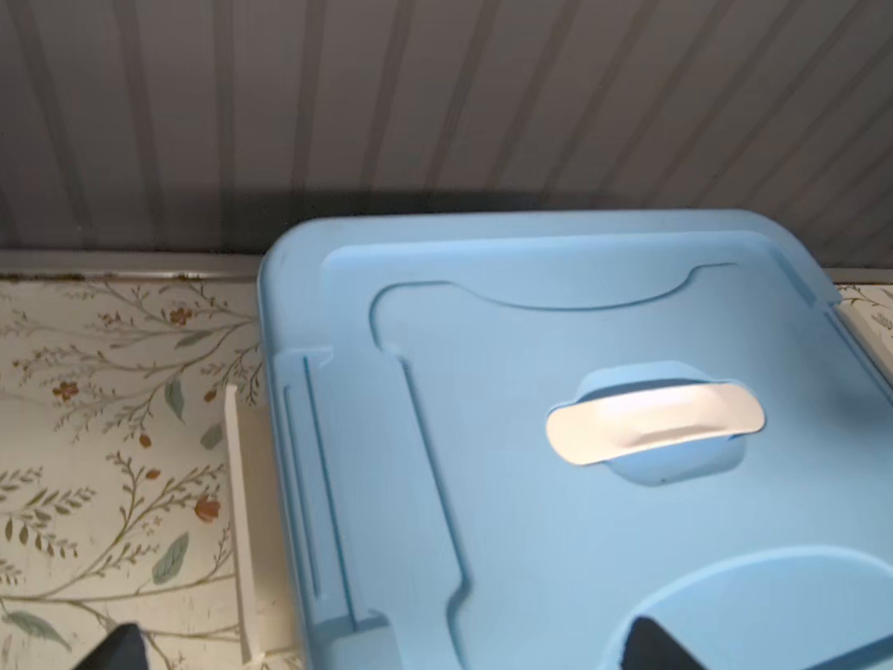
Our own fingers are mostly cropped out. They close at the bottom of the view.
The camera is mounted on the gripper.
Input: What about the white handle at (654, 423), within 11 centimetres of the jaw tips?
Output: No
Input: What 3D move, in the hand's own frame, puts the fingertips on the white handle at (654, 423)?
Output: 12.0 centimetres right, then 4.8 centimetres down, then 13.4 centimetres forward
